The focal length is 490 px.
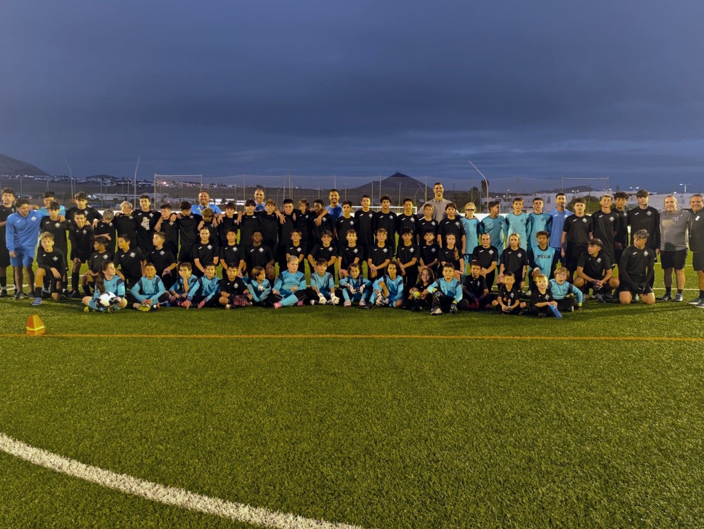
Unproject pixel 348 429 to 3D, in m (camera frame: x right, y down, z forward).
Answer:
(-0.02, 1.15, 3.47)

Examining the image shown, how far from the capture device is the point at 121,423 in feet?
11.7

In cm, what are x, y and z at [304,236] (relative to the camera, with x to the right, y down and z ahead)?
(-88, -52, 913)

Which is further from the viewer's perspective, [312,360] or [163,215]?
[163,215]

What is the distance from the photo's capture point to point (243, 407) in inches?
152

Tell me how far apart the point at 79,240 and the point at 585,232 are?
878 cm

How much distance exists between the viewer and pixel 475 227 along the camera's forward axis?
9048 mm

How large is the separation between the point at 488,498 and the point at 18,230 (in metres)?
8.83

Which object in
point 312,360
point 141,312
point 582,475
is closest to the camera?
point 582,475

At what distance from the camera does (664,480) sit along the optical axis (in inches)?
112

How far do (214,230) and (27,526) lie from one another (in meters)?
6.65

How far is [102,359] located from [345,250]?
15.5 ft

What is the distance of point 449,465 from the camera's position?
299cm

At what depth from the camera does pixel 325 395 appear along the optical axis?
411 centimetres

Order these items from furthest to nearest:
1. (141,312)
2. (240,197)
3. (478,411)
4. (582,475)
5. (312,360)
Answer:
1. (240,197)
2. (141,312)
3. (312,360)
4. (478,411)
5. (582,475)

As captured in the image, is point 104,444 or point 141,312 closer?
point 104,444

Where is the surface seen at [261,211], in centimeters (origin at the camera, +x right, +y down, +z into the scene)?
(-167, -97, 913)

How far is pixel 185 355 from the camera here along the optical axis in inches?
206

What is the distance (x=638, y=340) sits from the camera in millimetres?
5894

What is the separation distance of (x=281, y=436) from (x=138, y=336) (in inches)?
135

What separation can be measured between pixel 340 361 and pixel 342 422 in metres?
1.49

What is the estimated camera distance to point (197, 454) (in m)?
3.11

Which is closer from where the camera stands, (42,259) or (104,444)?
(104,444)
